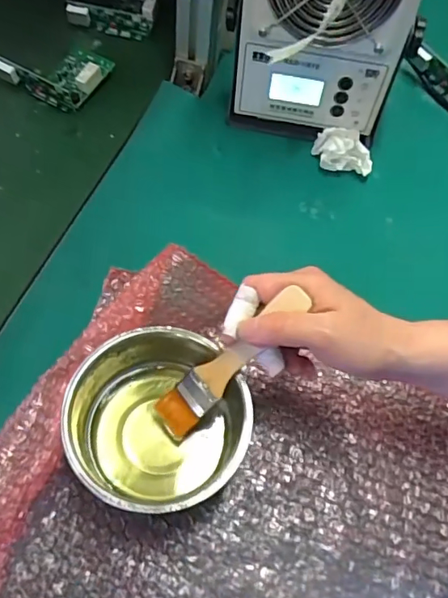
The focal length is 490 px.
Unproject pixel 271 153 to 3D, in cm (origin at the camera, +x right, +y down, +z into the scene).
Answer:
(5.2, -16.1, 55.3)

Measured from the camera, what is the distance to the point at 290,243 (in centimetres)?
53.0

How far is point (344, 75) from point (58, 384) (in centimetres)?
39.5

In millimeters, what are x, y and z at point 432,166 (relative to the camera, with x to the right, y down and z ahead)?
(230, -147, 556)

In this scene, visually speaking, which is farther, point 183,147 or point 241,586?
point 183,147

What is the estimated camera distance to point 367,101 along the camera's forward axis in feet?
1.684

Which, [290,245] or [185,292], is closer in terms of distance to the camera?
[185,292]

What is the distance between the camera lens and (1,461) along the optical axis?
33.7 centimetres

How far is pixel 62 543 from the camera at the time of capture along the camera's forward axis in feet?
1.115

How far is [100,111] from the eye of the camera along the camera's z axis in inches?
22.18

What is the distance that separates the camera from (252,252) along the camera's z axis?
54.0 centimetres

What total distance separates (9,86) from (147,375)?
0.401 metres

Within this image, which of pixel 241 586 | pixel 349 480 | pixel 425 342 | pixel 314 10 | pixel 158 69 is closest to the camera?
pixel 425 342

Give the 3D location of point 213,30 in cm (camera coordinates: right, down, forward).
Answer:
(-1.1, -29.3, 54.6)

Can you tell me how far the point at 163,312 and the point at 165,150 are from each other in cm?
22.3

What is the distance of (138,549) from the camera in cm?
34.1

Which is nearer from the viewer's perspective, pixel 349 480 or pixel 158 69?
pixel 349 480

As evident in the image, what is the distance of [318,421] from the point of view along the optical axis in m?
0.397

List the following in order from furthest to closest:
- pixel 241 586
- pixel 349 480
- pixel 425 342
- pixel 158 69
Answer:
1. pixel 158 69
2. pixel 349 480
3. pixel 241 586
4. pixel 425 342

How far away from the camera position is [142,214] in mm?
518

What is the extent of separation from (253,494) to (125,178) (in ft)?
1.085

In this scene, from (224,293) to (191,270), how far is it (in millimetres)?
44

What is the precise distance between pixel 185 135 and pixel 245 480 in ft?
1.212
